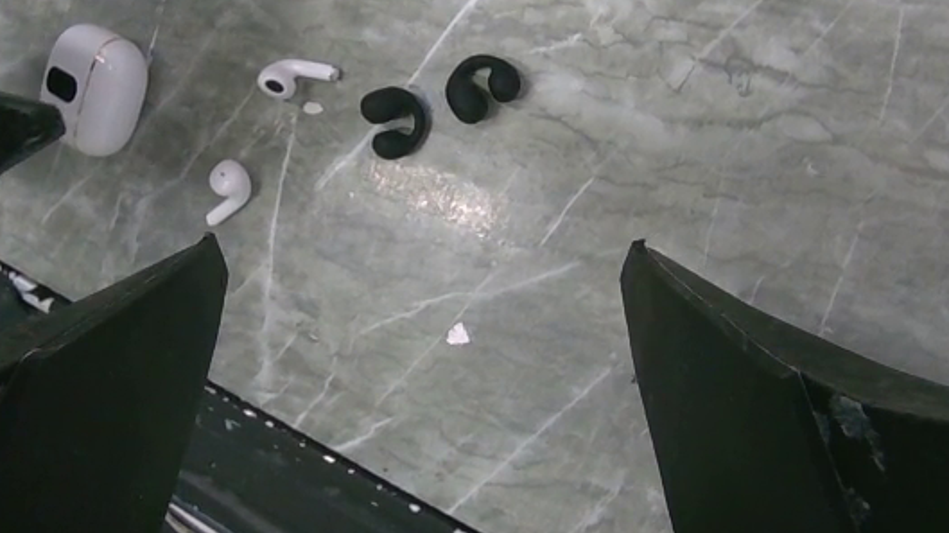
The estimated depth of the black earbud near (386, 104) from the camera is 0.263 m.
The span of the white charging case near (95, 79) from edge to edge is 0.042 m.
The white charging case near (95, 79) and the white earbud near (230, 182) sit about 0.071 m from each other.
